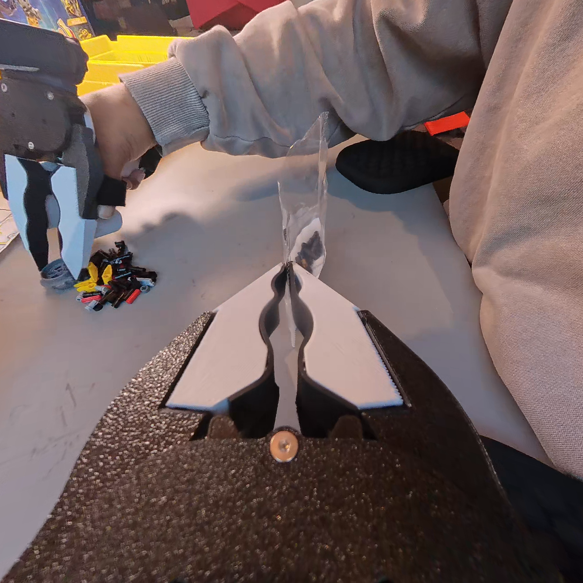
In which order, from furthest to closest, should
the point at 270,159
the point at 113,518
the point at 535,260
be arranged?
the point at 270,159, the point at 535,260, the point at 113,518

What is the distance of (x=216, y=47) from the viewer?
0.762 ft

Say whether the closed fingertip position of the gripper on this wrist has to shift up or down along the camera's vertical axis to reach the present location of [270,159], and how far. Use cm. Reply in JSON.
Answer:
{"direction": "up", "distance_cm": 20.2}

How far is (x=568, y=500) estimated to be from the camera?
129 mm

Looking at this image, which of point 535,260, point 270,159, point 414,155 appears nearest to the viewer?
point 535,260

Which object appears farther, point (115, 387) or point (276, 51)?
point (276, 51)

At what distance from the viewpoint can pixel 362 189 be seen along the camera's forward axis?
34.3 cm

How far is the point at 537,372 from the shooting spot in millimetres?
165

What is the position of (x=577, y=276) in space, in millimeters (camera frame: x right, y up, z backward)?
(188, 10, -161)

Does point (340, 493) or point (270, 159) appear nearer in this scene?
point (340, 493)

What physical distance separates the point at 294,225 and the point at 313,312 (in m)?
0.069

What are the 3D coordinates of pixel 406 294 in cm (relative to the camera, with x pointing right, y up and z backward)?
(11.0, -0.2, -23.4)

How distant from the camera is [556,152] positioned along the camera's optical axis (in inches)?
6.26

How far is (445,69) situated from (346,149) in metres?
0.145

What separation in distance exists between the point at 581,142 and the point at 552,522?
0.694ft

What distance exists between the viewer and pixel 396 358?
0.078 meters

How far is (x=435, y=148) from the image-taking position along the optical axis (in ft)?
1.198

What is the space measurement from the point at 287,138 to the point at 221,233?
138 millimetres

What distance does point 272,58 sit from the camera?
24.9cm

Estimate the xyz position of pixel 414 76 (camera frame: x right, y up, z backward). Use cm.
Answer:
(13.2, 23.0, -26.2)

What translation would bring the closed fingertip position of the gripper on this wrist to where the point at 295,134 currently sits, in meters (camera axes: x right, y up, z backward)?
(0.005, 0.176, -0.143)

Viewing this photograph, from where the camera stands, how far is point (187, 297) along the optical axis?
237 mm

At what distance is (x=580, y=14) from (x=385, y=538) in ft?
0.919

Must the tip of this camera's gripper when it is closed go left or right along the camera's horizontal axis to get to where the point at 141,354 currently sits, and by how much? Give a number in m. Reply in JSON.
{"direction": "left", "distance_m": 0.124}

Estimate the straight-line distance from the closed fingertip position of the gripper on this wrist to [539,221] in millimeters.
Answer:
186

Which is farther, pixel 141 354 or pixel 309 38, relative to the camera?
pixel 309 38

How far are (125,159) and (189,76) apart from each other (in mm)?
100
